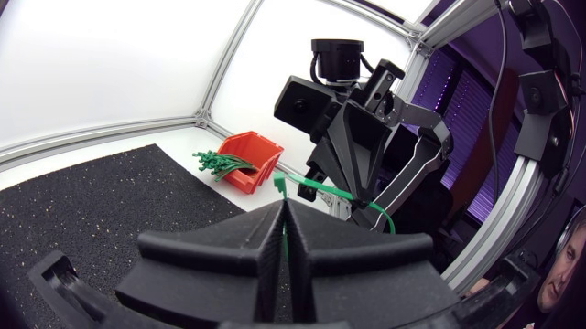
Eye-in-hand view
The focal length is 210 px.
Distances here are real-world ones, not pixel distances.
Going straight from the spot at column 447, row 90 to the spot at column 244, row 185 covers 275.4 cm.
Looking at the spot at column 211, row 55 and the spot at column 350, row 45, the one further back is the spot at column 211, row 55.
Going straight from the spot at column 211, row 55 to the spot at column 290, row 190 covers 64.4 cm.
The camera sees the spot at column 244, row 194 at a depth of 60.4 cm.
